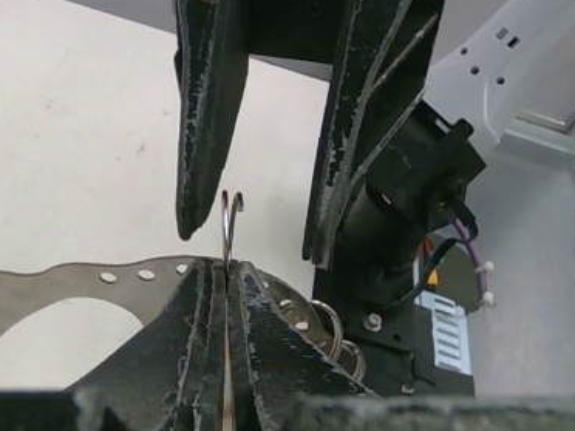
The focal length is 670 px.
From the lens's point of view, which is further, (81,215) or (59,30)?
(59,30)

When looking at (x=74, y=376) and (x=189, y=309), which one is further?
(x=74, y=376)

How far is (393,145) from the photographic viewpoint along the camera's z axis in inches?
18.96

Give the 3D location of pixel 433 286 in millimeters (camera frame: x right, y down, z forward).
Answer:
(122, 59, 579)

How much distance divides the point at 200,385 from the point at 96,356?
373 millimetres

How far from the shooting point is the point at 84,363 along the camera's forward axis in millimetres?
424

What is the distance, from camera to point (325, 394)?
75 mm

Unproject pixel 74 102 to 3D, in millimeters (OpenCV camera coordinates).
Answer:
(-193, -102, 591)

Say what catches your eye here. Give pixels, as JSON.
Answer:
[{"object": "small wire ring", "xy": [232, 218]}]

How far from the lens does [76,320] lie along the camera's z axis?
0.44 meters

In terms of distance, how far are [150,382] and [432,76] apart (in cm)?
43.1

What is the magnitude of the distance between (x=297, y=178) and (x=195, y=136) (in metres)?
0.46

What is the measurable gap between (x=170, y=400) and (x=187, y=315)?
0.04 m

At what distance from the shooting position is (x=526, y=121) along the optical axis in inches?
31.95

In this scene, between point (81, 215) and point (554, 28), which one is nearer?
point (554, 28)

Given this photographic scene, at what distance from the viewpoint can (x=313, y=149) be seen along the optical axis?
650 mm

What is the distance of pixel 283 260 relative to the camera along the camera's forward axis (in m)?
0.54

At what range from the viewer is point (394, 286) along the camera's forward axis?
0.55 meters
